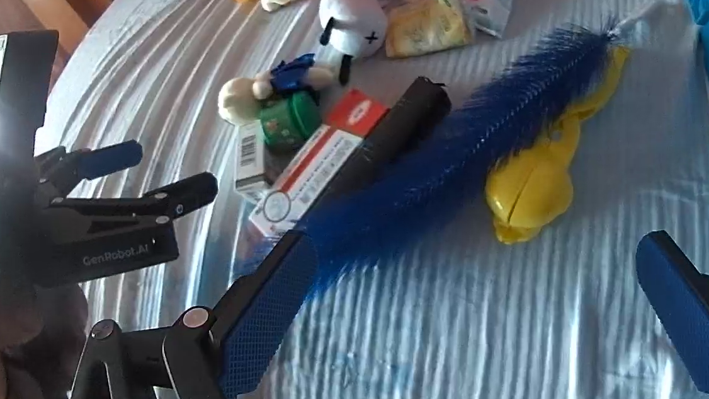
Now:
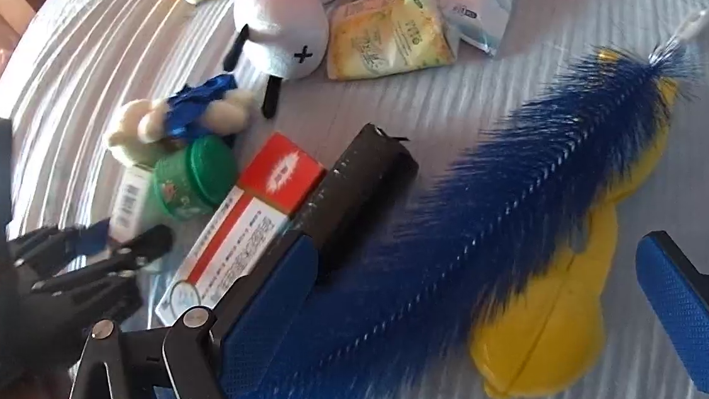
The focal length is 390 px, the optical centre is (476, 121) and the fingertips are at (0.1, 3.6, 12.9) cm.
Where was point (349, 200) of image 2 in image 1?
[408, 122]
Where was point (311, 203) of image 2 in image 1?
[381, 126]
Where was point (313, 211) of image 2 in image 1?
[382, 130]
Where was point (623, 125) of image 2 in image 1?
[584, 72]
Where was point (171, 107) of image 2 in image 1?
[273, 76]
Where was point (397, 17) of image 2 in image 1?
[434, 13]
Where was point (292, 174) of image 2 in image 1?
[366, 112]
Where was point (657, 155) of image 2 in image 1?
[611, 90]
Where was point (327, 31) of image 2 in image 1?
[387, 23]
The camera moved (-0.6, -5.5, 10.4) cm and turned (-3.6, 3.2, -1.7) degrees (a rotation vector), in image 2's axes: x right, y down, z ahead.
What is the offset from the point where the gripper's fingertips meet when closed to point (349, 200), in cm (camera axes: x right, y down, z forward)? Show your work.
Match in image 1: (408, 122)
Lens distortion: small
Corrected for the turn = (408, 122) rotated by (3.6, -3.2, 1.7) degrees = (386, 95)
Shift in y = 95 − 200 = -105 px
Pixels from centre = 95 − 121 = -26 px
Depth = (focal length × move down − pixels from centre × move ahead) ÷ shift = (390 × (-5.5) − (-26) × 10.4) ÷ (-105) = (-2145 − (-270.4)) ÷ (-105) = -1874.6 ÷ (-105) = 17.9 cm
Right of the camera ≈ -6.1 cm
Down from the camera ≈ 3.8 cm
Offset = (right, down, depth) − fingertips = (-6.1, 3.8, 17.9) − (0.1, 3.6, 12.9) = (-6.2, 0.2, 5.0) cm
Between the fingers? no
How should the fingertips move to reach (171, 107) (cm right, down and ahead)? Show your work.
Match in image 1: (273, 76)
Lens distortion: too large to triangulate
Estimated depth ≈ 17.8 cm
Right of the camera ≈ -18.0 cm
Down from the camera ≈ -0.8 cm
Offset = (right, down, depth) − fingertips = (-18.0, -0.8, 17.8) − (0.1, 3.6, 12.9) = (-18.1, -4.4, 4.9) cm
Between the fingers? no
